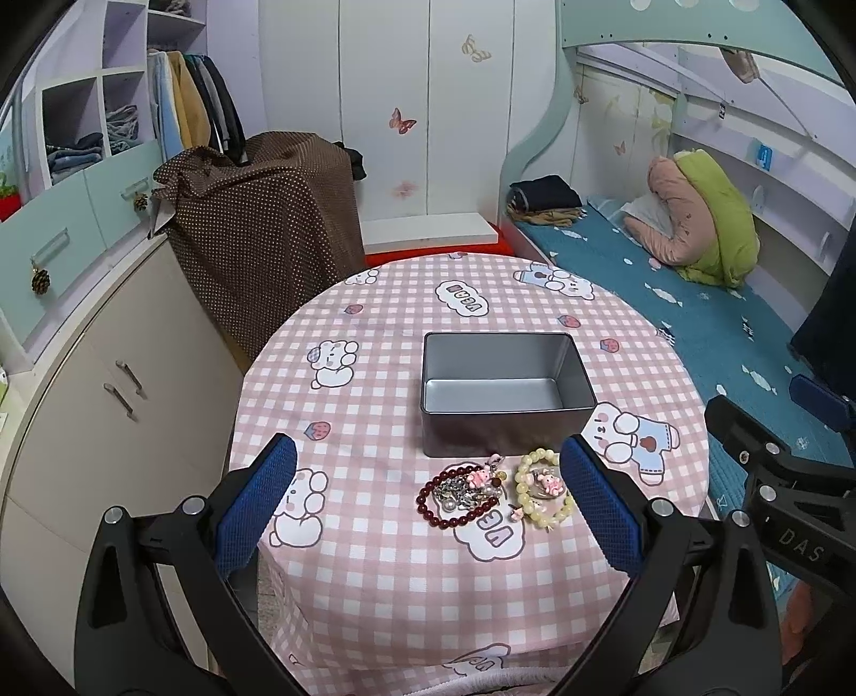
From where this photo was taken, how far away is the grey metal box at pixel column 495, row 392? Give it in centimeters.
Maybe 33.7 cm.
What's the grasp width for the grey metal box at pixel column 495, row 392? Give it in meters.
It measures about 0.115 m.
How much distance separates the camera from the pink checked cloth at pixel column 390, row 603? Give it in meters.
The pink checked cloth at pixel column 390, row 603 sits about 0.187 m away.
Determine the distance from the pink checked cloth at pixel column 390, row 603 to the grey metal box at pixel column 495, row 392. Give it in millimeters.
~228 mm
